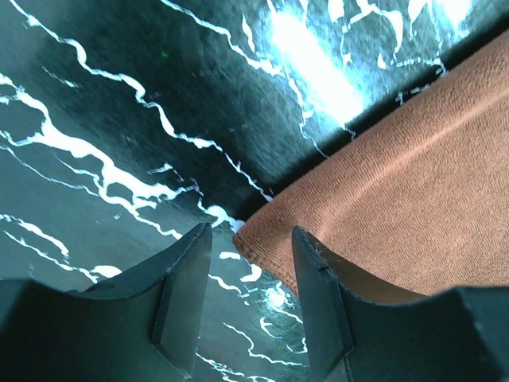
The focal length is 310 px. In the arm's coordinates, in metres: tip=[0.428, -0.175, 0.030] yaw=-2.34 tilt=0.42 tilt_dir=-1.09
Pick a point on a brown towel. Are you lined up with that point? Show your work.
Brown towel: at (410, 200)
Going straight down, the gripper lands at: (250, 227)
Gap right in the image: about 0.089 m
Gap up in the image: about 0.006 m
Image right, in the arm's axes = (cos(yaw), sin(yaw)) = (cos(-2.34), sin(-2.34)) = (-0.696, -0.718)
Image up, in the arm's axes = (-sin(yaw), cos(yaw)) = (0.718, -0.696)
Move = gap right * image right + gap up * image up = 0.089 * (-0.696, -0.718) + 0.006 * (0.718, -0.696) = (-0.058, -0.068) m
New position = tip + move = (0.428, -0.175) + (-0.058, -0.068) = (0.370, -0.243) m
Distance to move = sqrt((-0.058)^2 + (-0.068)^2) = 0.089 m
Lined up (within 0.02 m)? 0.089 >= 0.02, so no
